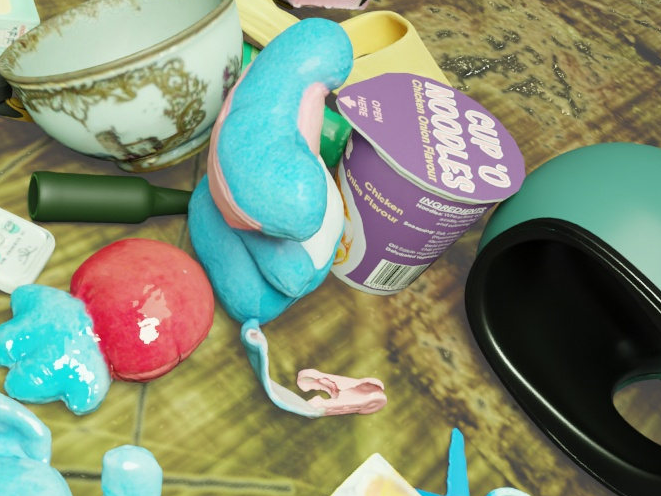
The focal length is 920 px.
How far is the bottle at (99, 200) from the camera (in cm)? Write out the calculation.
Endpoints: (27, 195), (190, 198)
Physical span ~ 10.7 cm
Span in the image = sqrt((190 - 27)**2 + (198 - 195)**2) = 163 px
Distance = focal length * physical span / span in the image = 920 * 10.7 / 163 = 60.4 cm
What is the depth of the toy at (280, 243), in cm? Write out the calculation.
Endpoints: (305, 18), (282, 410)
Physical span ~ 22.8 cm
Span in the image = sqrt((305 - 282)**2 + (410 - 18)**2) = 393 px
Distance = focal length * physical span / span in the image = 920 * 22.8 / 393 = 53.4 cm
